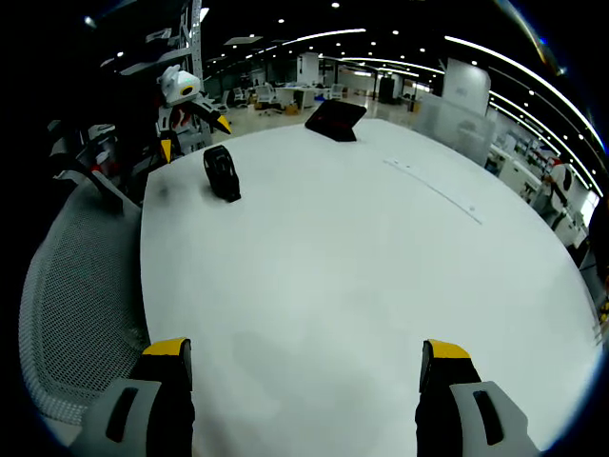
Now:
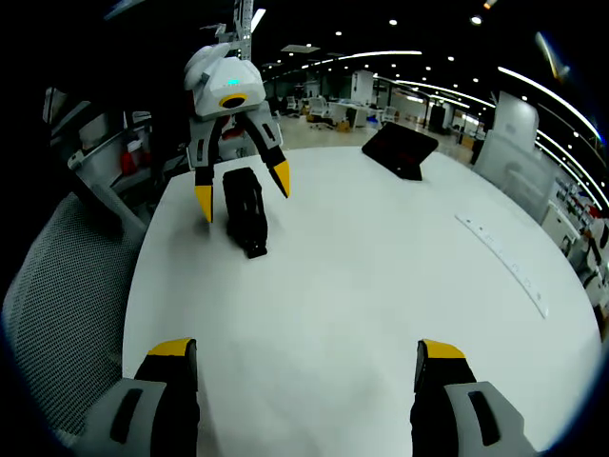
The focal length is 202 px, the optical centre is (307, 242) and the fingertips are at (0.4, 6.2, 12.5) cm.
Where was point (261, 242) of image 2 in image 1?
[236, 191]
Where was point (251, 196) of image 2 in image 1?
[226, 160]
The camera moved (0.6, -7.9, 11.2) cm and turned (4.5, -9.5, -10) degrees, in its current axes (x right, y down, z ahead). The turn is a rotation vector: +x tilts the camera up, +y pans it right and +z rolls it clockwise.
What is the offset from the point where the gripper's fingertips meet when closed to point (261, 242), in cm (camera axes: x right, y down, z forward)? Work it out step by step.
In image 1: (236, 191)
Lens distortion: too large to triangulate
Estimated depth ≈ 24.8 cm
Right of the camera = (x − centre x) × depth ÷ focal length = (261 − 307) × 24.8 ÷ 202 = -5.6 cm
Down from the camera = (y − centre y) × depth ÷ focal length = (242 − 242) × 24.8 ÷ 202 = 0.0 cm
From the fingertips = (right, down, depth) − fingertips = (-5.6, 0.0, 24.8) − (0.4, 6.2, 12.5) = (-6.0, -6.2, 12.3) cm
Between the fingers? no
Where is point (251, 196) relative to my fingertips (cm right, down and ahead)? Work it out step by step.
In image 1: (226, 160)
Lens distortion: too large to triangulate
Estimated depth ≈ 23.2 cm
Right of the camera ≈ -6.7 cm
Down from the camera ≈ -5.5 cm
From the fingertips = (right, down, depth) − fingertips = (-6.7, -5.5, 23.2) − (0.4, 6.2, 12.5) = (-7.1, -11.7, 10.7) cm
Between the fingers? no
